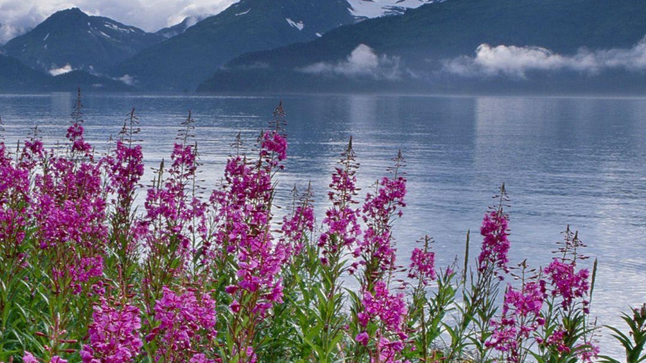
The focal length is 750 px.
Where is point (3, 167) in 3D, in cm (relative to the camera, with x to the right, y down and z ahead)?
(-485, -21, 1102)

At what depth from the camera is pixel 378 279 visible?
7.39m

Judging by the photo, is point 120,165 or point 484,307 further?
point 120,165

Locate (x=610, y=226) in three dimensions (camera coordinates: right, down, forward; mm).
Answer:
(9814, 1623, 26759)

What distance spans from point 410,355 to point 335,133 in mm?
66636

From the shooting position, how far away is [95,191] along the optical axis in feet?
30.2

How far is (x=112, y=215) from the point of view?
9.62 metres

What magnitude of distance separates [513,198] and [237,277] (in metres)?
27.1

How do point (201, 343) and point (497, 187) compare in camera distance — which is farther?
point (497, 187)

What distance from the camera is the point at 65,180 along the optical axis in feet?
32.5

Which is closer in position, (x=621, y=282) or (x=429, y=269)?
(x=429, y=269)

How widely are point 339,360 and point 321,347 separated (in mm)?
289

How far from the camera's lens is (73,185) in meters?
9.36

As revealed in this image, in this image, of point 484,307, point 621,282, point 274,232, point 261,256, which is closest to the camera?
point 261,256

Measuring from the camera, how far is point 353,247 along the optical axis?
913 centimetres

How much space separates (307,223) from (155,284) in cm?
359

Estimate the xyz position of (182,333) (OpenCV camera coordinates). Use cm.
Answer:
(-86, 93, 447)

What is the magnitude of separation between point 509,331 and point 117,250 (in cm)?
493

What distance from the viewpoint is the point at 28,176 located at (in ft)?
36.9

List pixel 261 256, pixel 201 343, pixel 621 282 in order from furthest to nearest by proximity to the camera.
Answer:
pixel 621 282
pixel 261 256
pixel 201 343

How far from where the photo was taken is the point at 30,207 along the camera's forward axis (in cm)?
1078

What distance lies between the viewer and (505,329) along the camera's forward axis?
21.7 ft

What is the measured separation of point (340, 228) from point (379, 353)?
571cm
